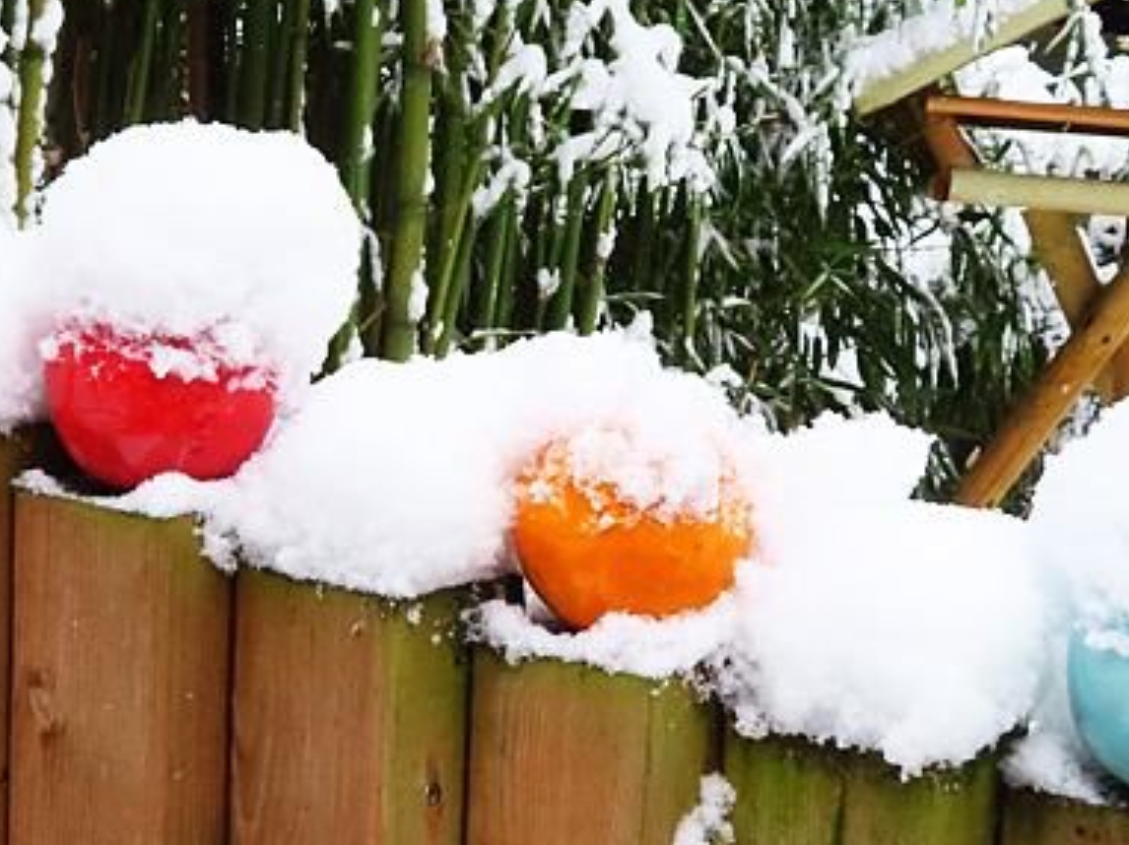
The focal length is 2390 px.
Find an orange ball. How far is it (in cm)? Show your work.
Position in the image: (628, 530)
Endpoints: (518, 512), (749, 548)
Apparent span = sqrt((749 - 518)**2 + (548 - 512)**2) = 234 px
Physical span ~ 11.7 cm
Depth = focal length * physical span / apparent span = 2390 * 11.7 / 234 = 119.5 cm
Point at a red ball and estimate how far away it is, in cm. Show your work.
Position in the image: (155, 406)
Endpoints: (45, 388), (270, 423)
Apparent span = sqrt((270 - 45)**2 + (423 - 388)**2) = 228 px
Physical span ~ 12.8 cm
Depth = focal length * physical span / apparent span = 2390 * 12.8 / 228 = 134.2 cm
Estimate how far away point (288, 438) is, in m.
1.342
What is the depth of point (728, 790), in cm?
119.9
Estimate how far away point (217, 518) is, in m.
1.339
